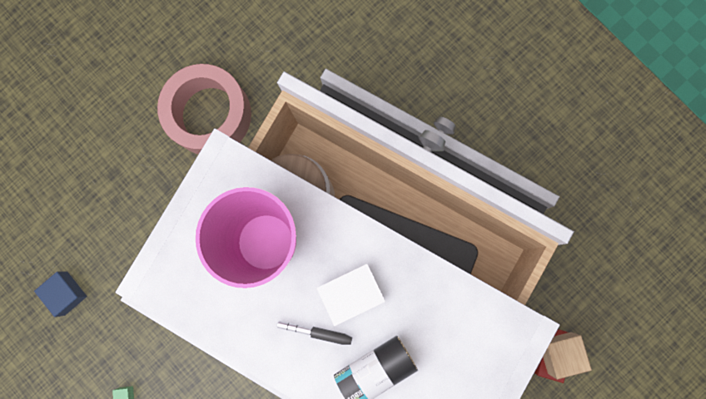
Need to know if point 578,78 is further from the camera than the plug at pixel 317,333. yes
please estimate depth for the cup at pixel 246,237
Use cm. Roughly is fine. I'd say 54 cm.
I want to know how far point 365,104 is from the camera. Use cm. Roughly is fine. Point 365,104 sits about 71 cm away.
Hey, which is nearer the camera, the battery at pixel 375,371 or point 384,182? The battery at pixel 375,371, by the look of it.
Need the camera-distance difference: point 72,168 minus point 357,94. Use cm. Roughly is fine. 14 cm more distance.
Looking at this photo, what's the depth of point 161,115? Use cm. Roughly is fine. Depth: 80 cm.
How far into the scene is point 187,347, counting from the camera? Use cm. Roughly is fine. Maybe 81 cm.
